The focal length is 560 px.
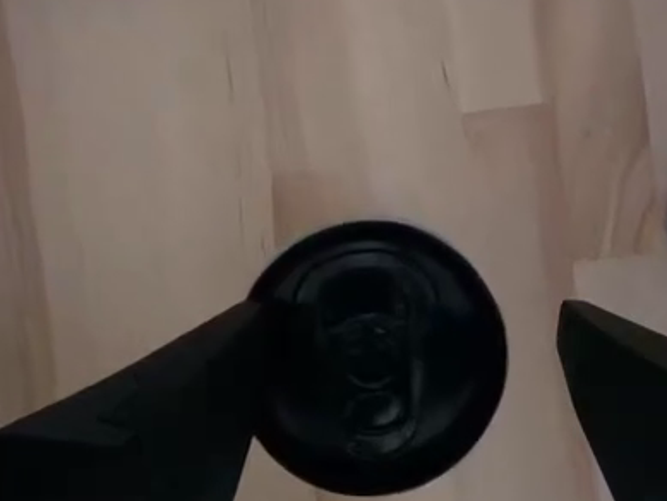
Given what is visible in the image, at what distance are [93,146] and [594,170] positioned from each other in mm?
237

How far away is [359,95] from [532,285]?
124 mm

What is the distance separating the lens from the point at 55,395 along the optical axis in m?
0.268

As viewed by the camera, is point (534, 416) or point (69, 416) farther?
point (534, 416)

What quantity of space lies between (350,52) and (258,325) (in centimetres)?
19.2

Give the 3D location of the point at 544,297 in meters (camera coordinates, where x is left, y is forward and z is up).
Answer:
(-0.103, 0.265, -0.023)

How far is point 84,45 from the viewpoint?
10.16 inches

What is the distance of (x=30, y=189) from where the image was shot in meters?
0.262

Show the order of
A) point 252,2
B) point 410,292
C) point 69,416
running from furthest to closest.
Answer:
point 252,2 → point 410,292 → point 69,416

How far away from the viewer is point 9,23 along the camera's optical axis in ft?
0.846

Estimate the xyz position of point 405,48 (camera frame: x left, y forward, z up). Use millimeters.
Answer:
(-34, 257, 95)

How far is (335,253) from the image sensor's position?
0.114 metres

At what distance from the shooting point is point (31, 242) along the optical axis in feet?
0.866

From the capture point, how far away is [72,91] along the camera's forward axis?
25.9 centimetres

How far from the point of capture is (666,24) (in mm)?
256

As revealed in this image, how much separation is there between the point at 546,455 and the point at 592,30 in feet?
0.688

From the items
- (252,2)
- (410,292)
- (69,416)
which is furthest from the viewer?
(252,2)

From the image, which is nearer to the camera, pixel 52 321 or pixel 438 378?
pixel 438 378

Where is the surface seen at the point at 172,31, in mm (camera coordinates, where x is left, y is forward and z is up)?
(74, 257, 101)

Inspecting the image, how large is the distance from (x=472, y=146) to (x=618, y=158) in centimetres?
7.3

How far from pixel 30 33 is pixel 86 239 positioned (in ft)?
0.317

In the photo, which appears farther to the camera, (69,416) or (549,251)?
(549,251)

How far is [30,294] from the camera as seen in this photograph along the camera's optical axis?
10.45 inches
